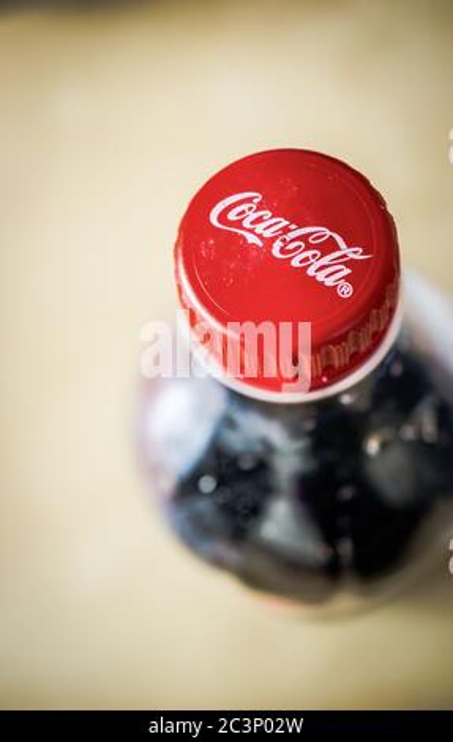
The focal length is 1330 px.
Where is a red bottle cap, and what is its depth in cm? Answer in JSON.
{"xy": [289, 264], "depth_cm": 17.7}
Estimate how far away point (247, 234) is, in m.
0.177
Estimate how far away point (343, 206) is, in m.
0.179
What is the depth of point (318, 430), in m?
0.201
